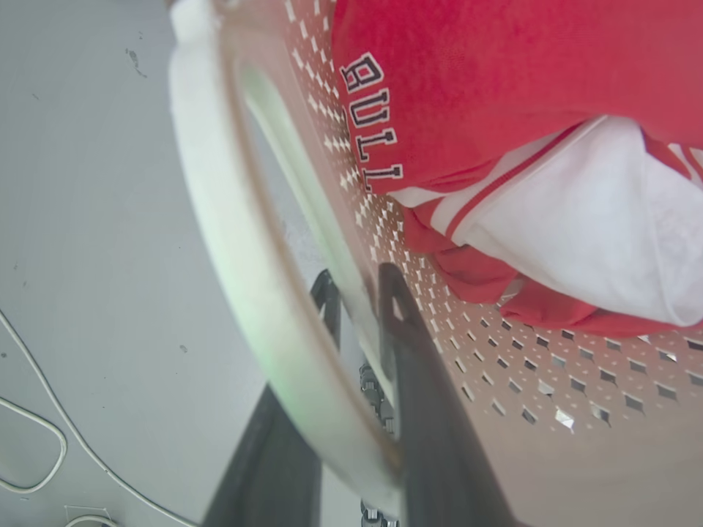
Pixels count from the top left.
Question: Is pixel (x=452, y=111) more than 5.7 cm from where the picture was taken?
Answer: yes

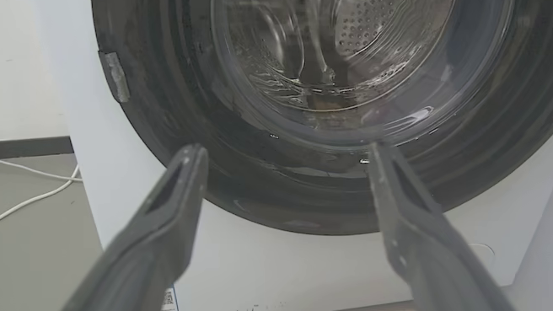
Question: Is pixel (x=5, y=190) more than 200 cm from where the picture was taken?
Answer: no

